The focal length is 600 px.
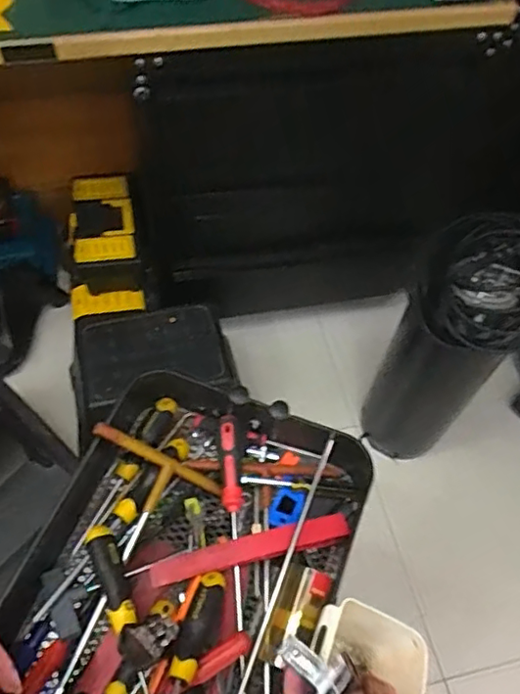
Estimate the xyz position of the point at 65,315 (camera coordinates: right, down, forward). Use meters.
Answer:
(-0.539, -0.086, 1.641)

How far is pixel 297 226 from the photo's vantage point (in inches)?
54.21

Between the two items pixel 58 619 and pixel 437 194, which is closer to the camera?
pixel 58 619

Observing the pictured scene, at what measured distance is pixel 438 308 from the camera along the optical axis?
1049 millimetres

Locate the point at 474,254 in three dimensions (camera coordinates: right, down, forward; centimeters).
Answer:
(37.0, -16.0, 104.4)

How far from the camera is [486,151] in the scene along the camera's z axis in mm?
1329

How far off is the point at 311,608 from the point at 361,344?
103.9 cm

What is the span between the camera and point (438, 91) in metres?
1.164

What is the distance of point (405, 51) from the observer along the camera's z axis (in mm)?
1083

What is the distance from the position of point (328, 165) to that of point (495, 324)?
1.622 ft

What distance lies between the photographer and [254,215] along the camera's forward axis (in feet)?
4.364

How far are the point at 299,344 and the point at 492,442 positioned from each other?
58.2cm

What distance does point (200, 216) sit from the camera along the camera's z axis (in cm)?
130.6

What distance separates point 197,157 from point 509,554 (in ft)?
3.765

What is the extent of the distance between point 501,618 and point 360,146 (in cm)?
107.4

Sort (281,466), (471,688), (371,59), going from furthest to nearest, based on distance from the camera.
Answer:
(471,688) > (371,59) > (281,466)

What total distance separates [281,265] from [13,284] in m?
0.745

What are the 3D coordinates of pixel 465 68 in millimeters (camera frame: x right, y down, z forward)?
(377, -512, 1128)

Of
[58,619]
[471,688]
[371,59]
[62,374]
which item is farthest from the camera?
[62,374]

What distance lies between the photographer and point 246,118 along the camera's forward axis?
1137mm

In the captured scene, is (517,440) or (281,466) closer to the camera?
(281,466)

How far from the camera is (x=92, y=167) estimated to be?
1.796 metres

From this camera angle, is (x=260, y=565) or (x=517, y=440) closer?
(x=260, y=565)
